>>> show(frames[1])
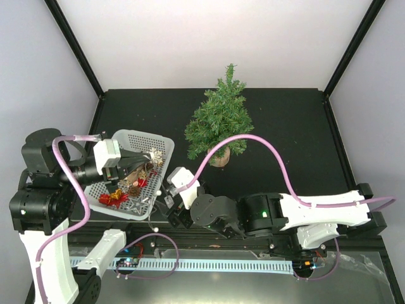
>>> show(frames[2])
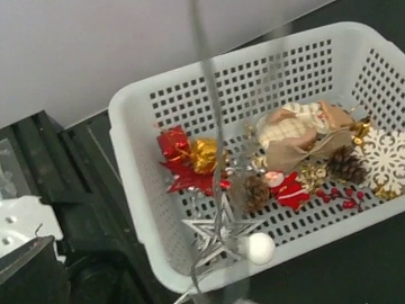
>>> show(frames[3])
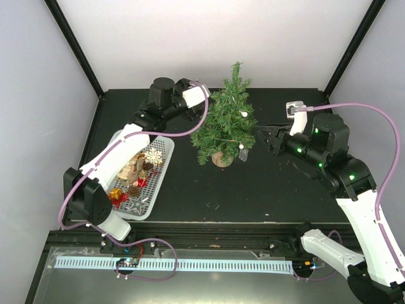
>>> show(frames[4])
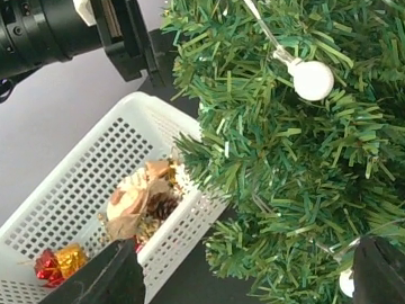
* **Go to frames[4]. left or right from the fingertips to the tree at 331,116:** right
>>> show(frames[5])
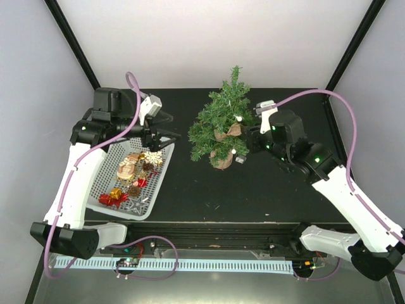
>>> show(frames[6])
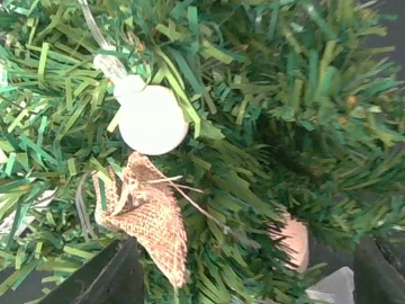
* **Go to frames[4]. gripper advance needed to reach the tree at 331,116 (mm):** 121
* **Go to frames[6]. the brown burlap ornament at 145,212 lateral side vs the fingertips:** left
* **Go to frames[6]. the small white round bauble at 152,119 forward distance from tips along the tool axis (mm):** 12
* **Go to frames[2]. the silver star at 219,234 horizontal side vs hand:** left
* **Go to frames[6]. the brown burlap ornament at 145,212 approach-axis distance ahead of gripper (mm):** 28
